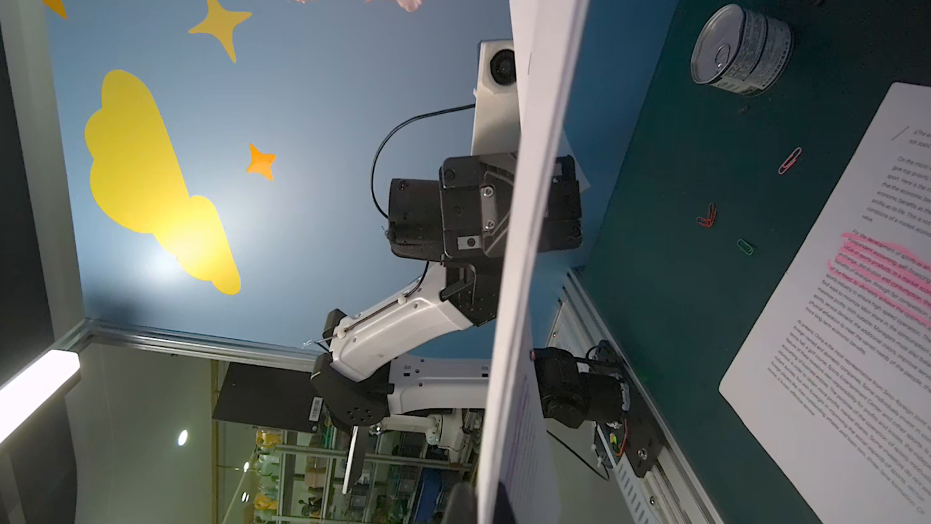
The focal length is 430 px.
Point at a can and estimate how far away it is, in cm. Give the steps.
Location: (742, 52)
Endpoints: (698, 36), (784, 68)
Size in the image = sqrt((784 - 698)^2 + (68 - 36)^2) = 92 px
True size: about 9.5 cm
Distance from the camera = focal length * true size / size in the image = 430 * 9.5 / 92 = 44.4 cm
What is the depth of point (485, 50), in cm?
28.5
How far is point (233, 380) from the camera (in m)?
1.012
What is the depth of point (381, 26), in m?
0.698
